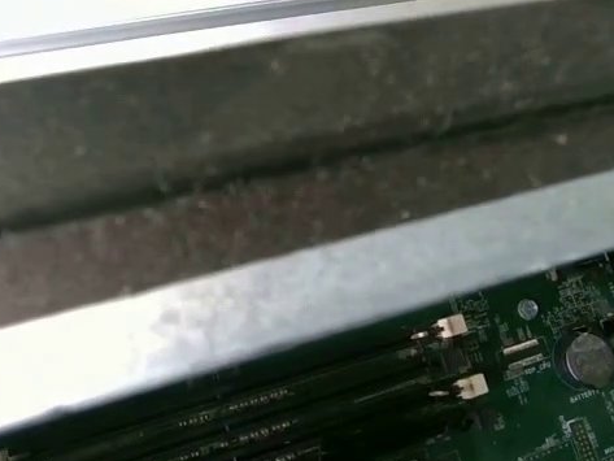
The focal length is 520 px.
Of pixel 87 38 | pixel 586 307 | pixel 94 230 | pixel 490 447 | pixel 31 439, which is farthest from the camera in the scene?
pixel 87 38

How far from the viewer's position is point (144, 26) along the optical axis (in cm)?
22.5

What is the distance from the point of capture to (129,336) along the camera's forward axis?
0.027 m

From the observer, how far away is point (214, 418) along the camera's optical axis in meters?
0.163

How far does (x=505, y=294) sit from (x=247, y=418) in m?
0.107

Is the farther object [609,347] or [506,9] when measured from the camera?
[609,347]

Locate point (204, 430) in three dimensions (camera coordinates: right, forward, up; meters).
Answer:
(-0.033, 0.162, -0.064)

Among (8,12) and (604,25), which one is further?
(8,12)

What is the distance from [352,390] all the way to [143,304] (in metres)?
0.157

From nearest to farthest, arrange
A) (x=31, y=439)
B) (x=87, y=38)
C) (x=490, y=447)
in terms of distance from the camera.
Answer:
(x=31, y=439)
(x=490, y=447)
(x=87, y=38)

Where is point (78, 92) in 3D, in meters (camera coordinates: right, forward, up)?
(-0.012, 0.028, 0.007)

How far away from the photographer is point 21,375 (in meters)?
0.026

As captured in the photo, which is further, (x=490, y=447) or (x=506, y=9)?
(x=490, y=447)

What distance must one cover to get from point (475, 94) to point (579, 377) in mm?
184

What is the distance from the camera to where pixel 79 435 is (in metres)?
0.156

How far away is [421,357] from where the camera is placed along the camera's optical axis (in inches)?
6.97

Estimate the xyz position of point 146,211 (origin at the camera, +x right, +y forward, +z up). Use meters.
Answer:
(-0.009, 0.028, 0.001)

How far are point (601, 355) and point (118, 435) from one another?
172mm

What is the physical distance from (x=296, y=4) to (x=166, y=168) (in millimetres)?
235

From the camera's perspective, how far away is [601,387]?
19.0 cm

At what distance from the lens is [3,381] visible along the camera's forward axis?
26 millimetres

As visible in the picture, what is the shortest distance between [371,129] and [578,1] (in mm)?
19

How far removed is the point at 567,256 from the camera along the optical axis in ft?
0.111
